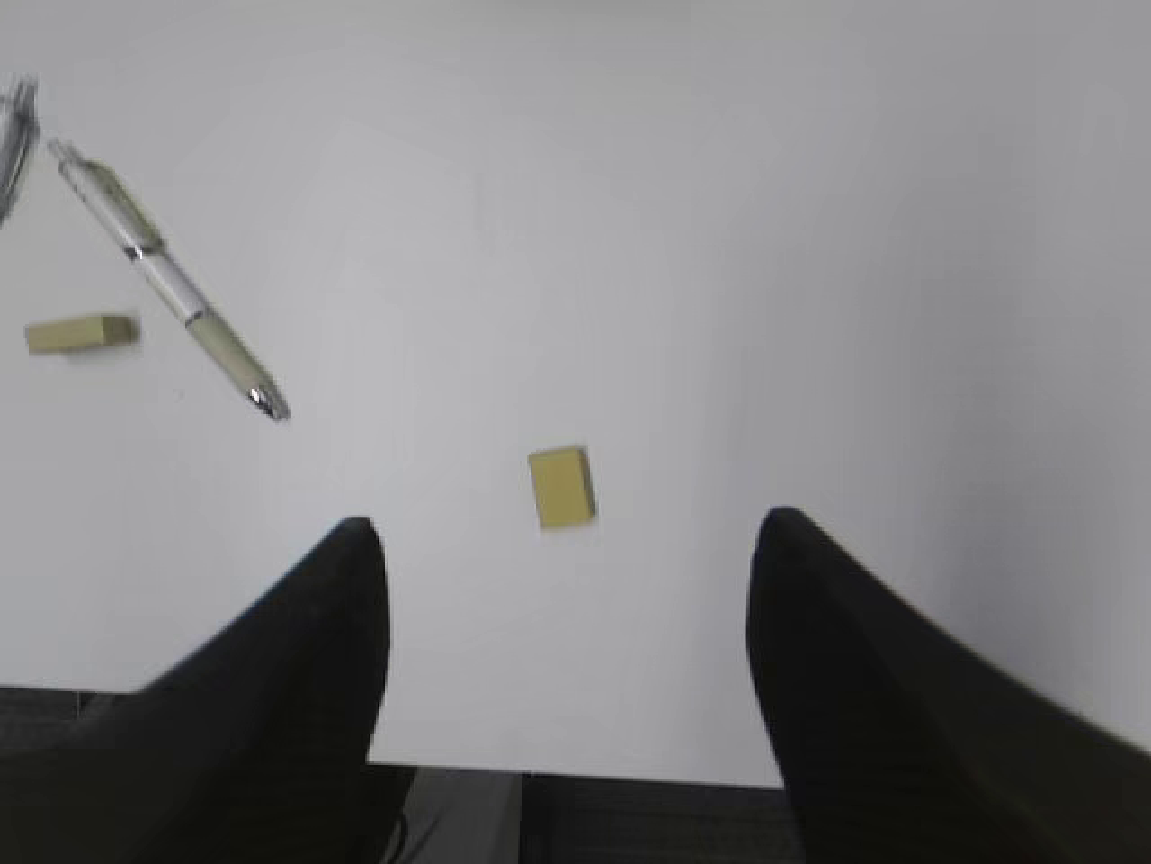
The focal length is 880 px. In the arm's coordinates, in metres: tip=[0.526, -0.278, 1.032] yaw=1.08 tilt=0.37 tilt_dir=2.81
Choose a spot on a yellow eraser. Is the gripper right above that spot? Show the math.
Yellow eraser: pixel (562, 488)
Spot straight below the gripper: (597, 424)
Error right in the picture: about -0.015 m
Error up in the picture: about -0.025 m
Picture right, in the arm's axes = (cos(yaw), sin(yaw)) = (cos(1.08), sin(1.08)) = (0.471, 0.882)
Picture up, in the arm's axes = (-sin(yaw), cos(yaw)) = (-0.882, 0.471)
Move = error right * picture right + error up * picture up = -0.015 * (0.471, 0.882) + (-0.025) * (-0.882, 0.471) = (0.015, -0.025) m
Target = tip + move = (0.526, -0.278) + (0.015, -0.025) = (0.541, -0.303) m
Distance to move = sqrt(0.015^2 + (-0.025)^2) = 0.029 m
Lined up (within 0.02 m)? 0.029 >= 0.02, so no
